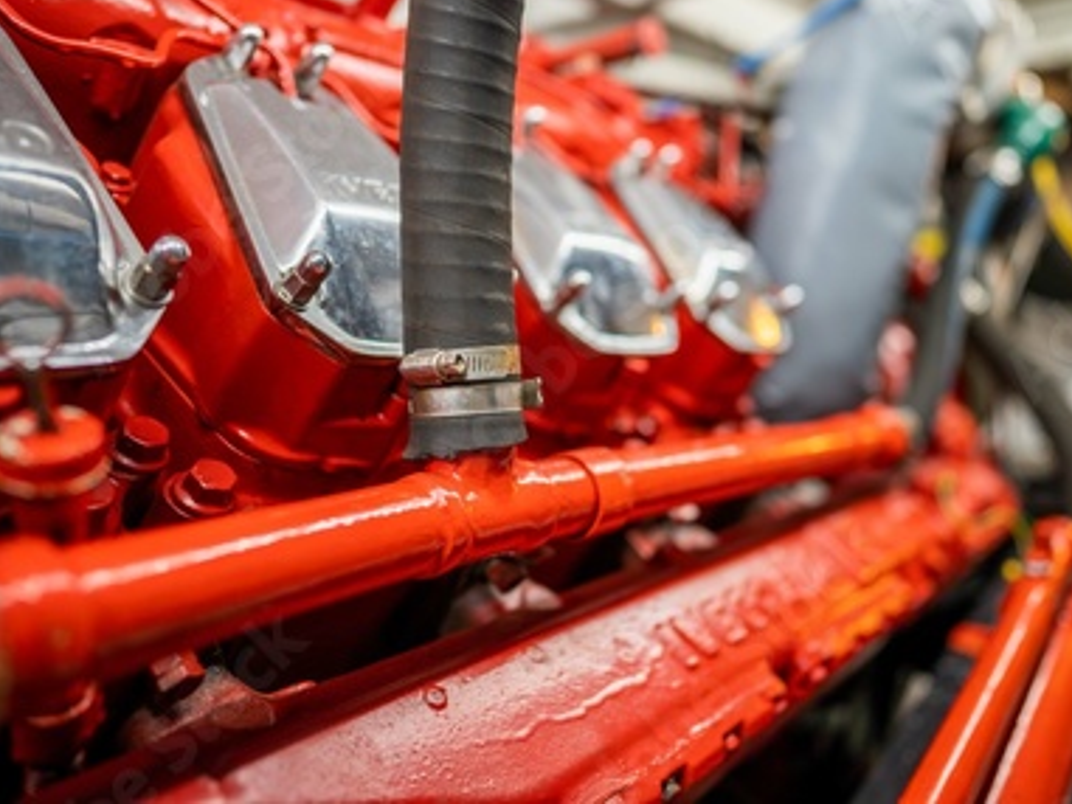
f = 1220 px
- The chrome valve cover seen at (308, 203) is how far from the camera?
A: 641 mm
B: 1405 mm
- A: 641 mm
- Estimate depth: the silver metal fitting seen at (460, 366).
A: 290 mm
B: 595 mm
- B: 595 mm
